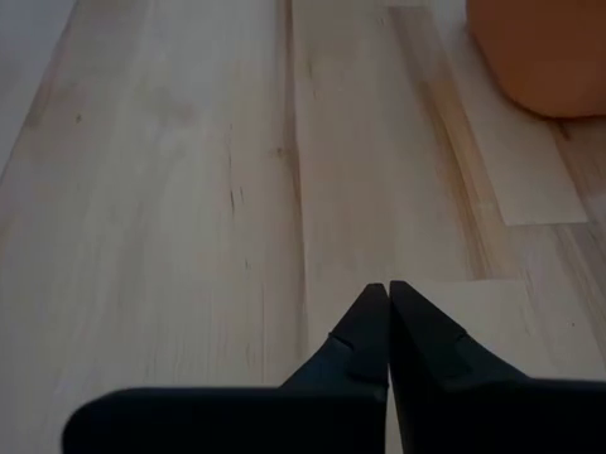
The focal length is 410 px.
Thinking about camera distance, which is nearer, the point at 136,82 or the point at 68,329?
the point at 68,329

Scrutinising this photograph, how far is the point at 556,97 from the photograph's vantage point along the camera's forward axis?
0.669ft

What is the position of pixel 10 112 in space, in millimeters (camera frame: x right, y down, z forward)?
(-151, -59, 224)

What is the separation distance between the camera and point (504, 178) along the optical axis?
19.5 centimetres

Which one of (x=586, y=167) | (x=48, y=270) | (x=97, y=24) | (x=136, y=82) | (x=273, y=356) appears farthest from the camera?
(x=97, y=24)

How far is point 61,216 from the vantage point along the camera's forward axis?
0.621 feet

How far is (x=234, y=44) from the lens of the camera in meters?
0.252

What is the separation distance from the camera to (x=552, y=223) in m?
0.181

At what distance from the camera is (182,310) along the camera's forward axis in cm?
16.5

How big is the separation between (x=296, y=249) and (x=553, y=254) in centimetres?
11.4

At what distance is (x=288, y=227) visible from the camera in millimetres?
183

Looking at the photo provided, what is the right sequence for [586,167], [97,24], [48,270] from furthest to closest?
[97,24]
[586,167]
[48,270]

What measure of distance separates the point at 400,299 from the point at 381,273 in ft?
0.266

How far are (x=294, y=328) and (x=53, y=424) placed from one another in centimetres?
8.7

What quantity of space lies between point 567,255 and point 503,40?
4.82 inches

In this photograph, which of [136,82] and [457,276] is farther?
[136,82]

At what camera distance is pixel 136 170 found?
20.2 cm

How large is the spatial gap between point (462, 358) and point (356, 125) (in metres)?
0.170

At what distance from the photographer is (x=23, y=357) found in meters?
0.157

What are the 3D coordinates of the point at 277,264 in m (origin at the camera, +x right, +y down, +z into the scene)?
(-0.010, 0.016, 0.174)

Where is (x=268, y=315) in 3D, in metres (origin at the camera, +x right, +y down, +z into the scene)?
(-0.013, 0.035, 0.162)
